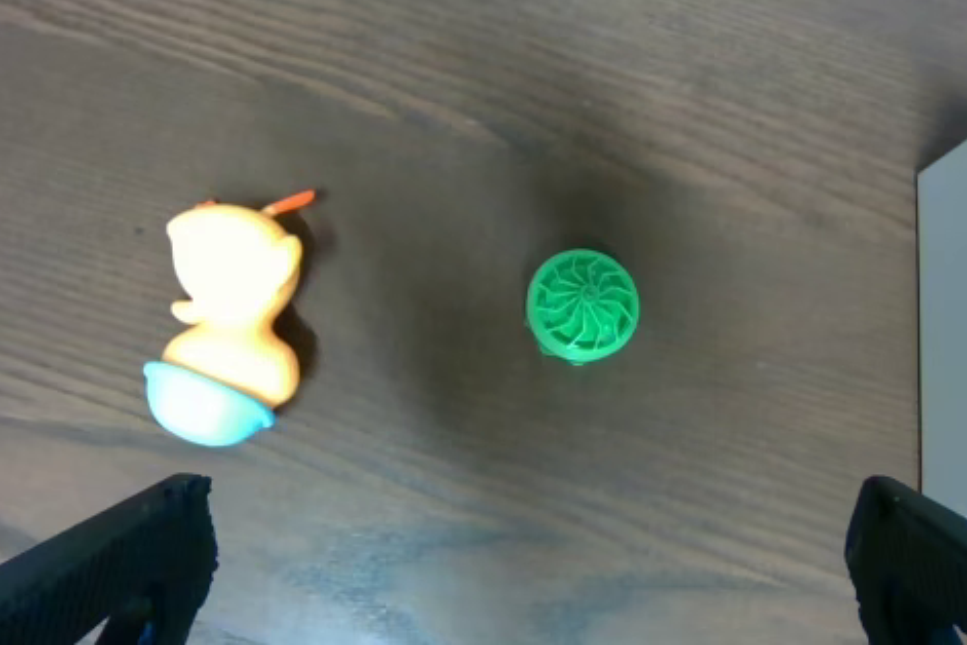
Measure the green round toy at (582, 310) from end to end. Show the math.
Real span ≈ 5.2 cm
Edge pixels: (582, 249), (582, 362)
Span in pixels = 362 - 249 = 113 px
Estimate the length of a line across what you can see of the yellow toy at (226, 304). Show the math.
Real span ≈ 10.0 cm
Edge pixels: (216, 445), (234, 205)
Span in pixels = √((234 - 216)² + (445 - 205)²) = 241 px
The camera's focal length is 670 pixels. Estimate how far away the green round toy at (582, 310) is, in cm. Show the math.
Depth = focal length · real span / span in pixels = 670 · 5.2 / 113 = 30.8 cm
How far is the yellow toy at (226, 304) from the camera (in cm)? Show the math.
Depth = focal length · real span / span in pixels = 670 · 10.0 / 241 = 27.8 cm
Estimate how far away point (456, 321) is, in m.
0.321
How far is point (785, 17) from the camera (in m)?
0.399
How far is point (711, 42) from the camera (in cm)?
38.7
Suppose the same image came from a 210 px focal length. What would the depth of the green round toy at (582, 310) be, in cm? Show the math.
Depth = focal length · real span / span in pixels = 210 · 5.2 / 113 = 9.7 cm
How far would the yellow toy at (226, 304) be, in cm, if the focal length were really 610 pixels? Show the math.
Depth = focal length · real span / span in pixels = 610 · 10.0 / 241 = 25.3 cm
